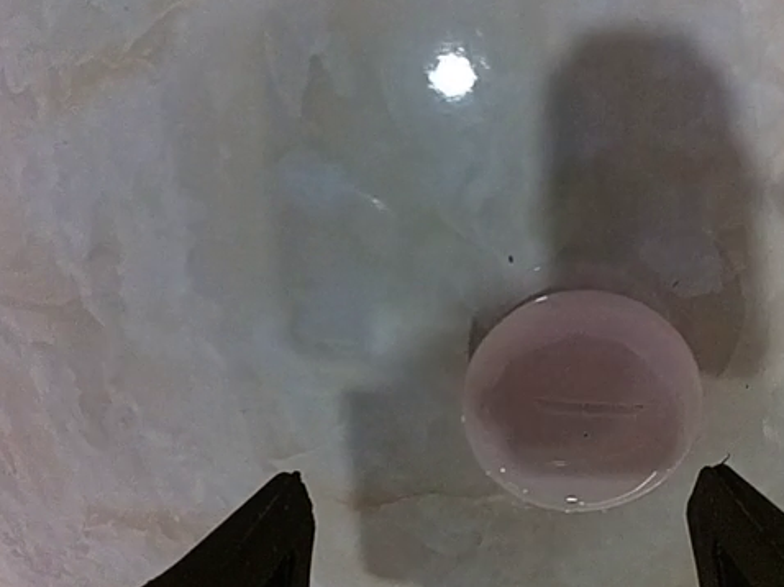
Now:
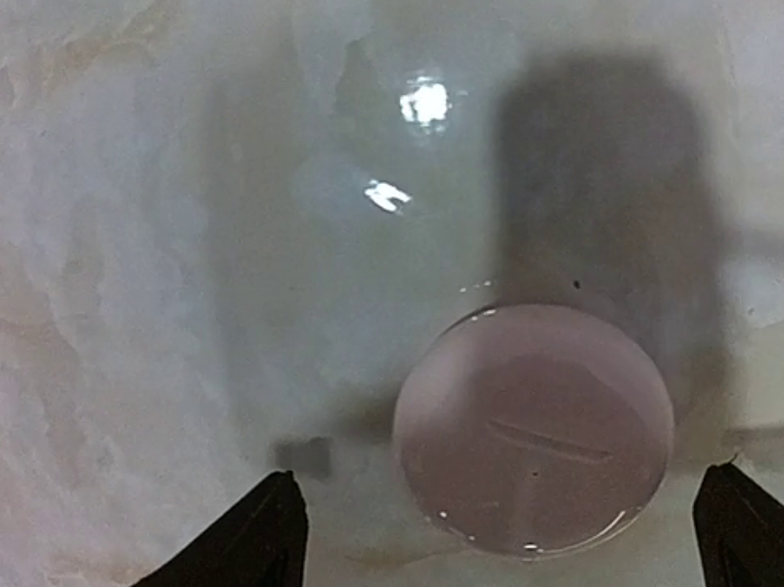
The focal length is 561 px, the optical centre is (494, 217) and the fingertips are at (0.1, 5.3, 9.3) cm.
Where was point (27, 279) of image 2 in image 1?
[56, 266]
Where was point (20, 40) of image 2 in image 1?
[40, 62]
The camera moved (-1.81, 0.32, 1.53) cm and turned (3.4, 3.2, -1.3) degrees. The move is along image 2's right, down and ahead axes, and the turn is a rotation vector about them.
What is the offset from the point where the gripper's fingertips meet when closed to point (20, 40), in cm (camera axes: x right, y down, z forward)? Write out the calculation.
Match in image 1: (40, 62)
Lens distortion: significant, but it mostly cancels in the depth
Corrected for the turn = (40, 62) rotated by (-3.4, -3.2, 1.3) degrees = (-3, 80)
Disparity in y = 80 − 40 = 40 px
Pixels from centre = 80 − 217 = -137 px
Depth = (focal length × move down − pixels from centre × move ahead) ÷ disparity = (561 × 0.32 − (-137) × 1.53) ÷ 40 = (179.52 − (-209.61)) ÷ 40 = 389.13 ÷ 40 = 9.7 cm
Right of the camera ≈ -11.5 cm
Down from the camera ≈ -4.3 cm
Offset = (right, down, depth) − fingertips = (-11.5, -4.3, 9.7) − (0.1, 5.3, 9.3) = (-11.6, -9.6, 0.4) cm
Between the fingers? no
